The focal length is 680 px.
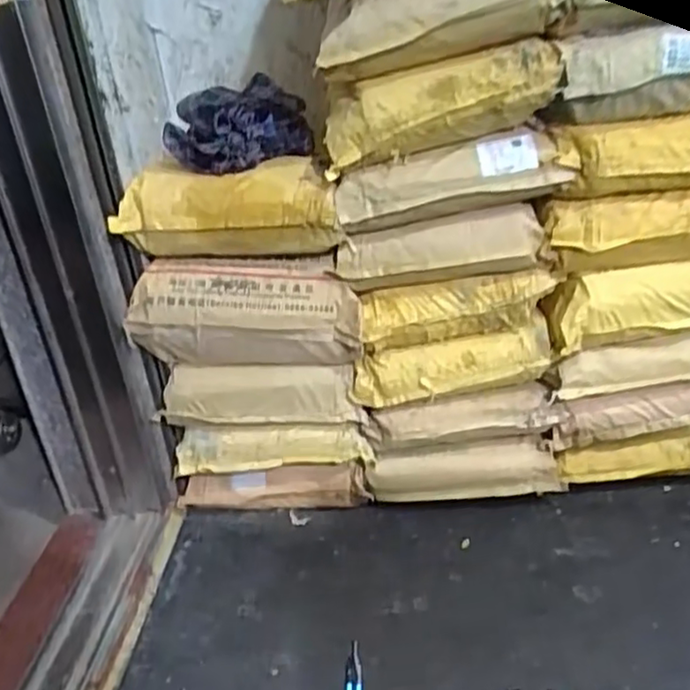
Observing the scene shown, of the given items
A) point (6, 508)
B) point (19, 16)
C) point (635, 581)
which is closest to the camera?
point (19, 16)

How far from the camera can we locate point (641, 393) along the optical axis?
53.34 inches

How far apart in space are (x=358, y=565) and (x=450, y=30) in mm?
989

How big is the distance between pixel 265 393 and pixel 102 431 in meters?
0.365

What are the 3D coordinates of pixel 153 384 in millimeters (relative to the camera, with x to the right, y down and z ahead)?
(-400, 82, 1418)

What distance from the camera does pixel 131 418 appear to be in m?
1.435

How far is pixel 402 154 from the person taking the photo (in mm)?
1219

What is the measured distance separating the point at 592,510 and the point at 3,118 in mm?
1330

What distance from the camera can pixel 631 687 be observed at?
108.7 centimetres

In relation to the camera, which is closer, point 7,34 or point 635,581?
point 7,34

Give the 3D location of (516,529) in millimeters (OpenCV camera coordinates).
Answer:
(344, 371, 1357)

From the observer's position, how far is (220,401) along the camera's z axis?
4.579ft

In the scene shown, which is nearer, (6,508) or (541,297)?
(541,297)

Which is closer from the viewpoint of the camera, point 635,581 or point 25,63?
point 25,63

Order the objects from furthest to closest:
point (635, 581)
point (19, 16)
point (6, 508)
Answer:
point (6, 508)
point (635, 581)
point (19, 16)

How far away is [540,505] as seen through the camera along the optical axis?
1401 mm

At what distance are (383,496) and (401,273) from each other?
1.595 feet

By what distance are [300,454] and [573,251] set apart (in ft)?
2.231

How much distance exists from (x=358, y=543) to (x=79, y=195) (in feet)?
2.851

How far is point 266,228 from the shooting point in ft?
4.022

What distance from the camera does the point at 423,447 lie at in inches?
55.73

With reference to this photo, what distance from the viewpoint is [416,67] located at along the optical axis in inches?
46.52

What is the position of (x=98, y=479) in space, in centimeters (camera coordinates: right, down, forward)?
(-54.4, 29.7, 149.3)
